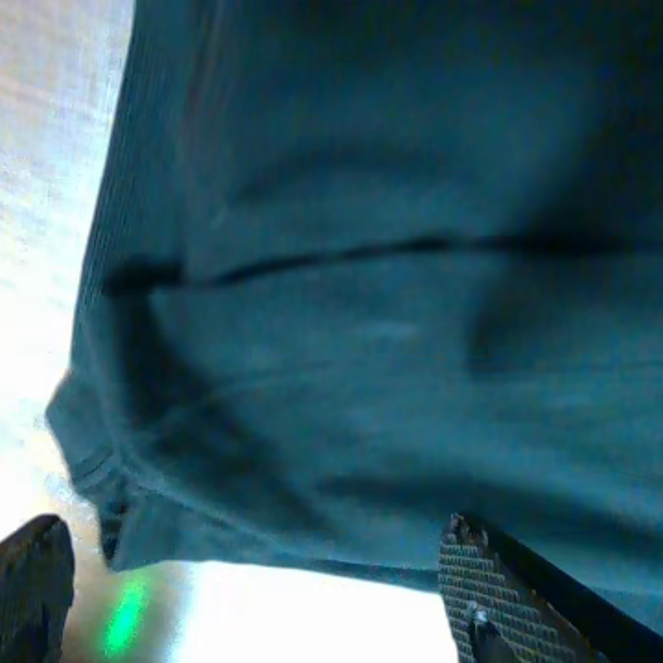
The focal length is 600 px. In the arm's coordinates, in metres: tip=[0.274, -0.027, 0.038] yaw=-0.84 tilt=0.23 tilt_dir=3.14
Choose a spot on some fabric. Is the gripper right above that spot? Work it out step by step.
Fabric: at (463, 277)
Going straight down, the gripper lands at: (287, 362)
Offset right in the image ≈ 0.033 m
Offset up in the image ≈ 0.026 m
Image right, in the arm's axes = (cos(yaw), sin(yaw)) = (cos(-0.84), sin(-0.84)) = (0.667, -0.745)
Image up, in the arm's axes = (-sin(yaw), cos(yaw)) = (0.745, 0.667)
Move = offset right * image right + offset up * image up = 0.033 * (0.667, -0.745) + 0.026 * (0.745, 0.667) = (0.041, -0.007) m
Goal = tip + move = (0.274, -0.027) + (0.041, -0.007) = (0.315, -0.034) m
Length of the move = sqrt(0.041^2 + (-0.007)^2) = 0.042 m
Lined up (within 0.02 m)? 0.042 >= 0.02, so no
